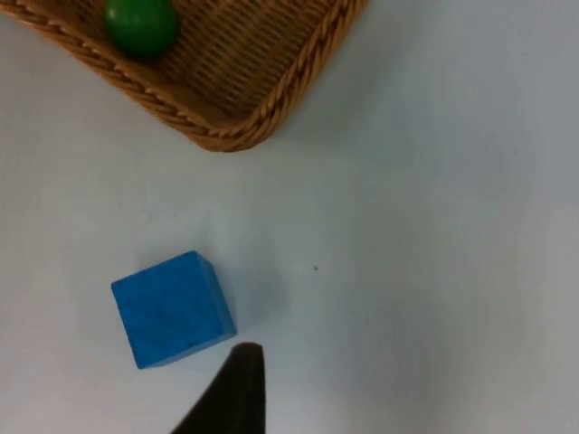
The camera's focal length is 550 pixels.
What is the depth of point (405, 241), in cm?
34.9
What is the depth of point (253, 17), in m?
0.373
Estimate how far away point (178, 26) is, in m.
0.375
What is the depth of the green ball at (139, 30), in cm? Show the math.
Physical size ≈ 4.4 cm
Edges: (106, 30), (177, 30)
Apparent size = 177 - 106 = 71 px
Distance = focal length · physical size / apparent size = 550 · 4.4 / 71 = 34.1 cm
